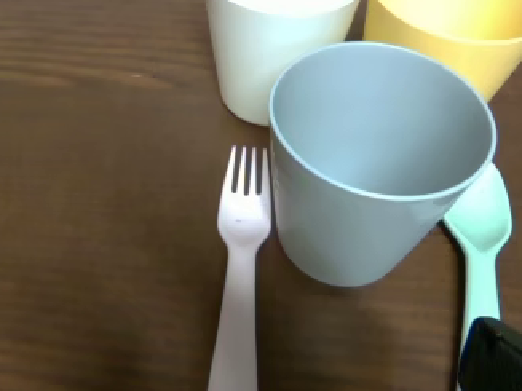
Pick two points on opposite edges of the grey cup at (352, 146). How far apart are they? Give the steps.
True size ≈ 7.4 cm
Opposite edges: (280, 79), (434, 222)
Size in pixels = √((434 − 280)² + (222 − 79)²) = 210 px
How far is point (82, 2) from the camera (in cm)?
36.9
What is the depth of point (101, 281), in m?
0.232
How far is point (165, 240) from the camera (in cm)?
24.5
